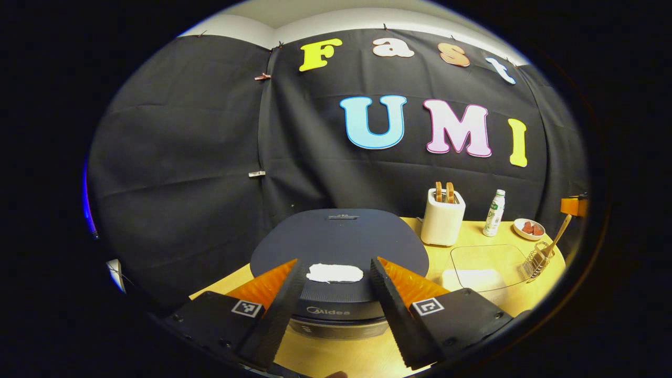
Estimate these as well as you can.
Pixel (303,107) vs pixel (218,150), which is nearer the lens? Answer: pixel (218,150)
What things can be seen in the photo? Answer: Gripper, dark Midea appliance, toaster, bottle, bowl, clear tray, table, black curtain, colorful letters
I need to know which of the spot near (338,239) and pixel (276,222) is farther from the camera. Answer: pixel (276,222)
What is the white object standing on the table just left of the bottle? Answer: A toaster with bread in it
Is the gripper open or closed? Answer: The gripper is open.
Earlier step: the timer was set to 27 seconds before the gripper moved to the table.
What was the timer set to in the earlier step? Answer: 27 seconds
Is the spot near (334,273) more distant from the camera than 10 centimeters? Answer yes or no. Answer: yes
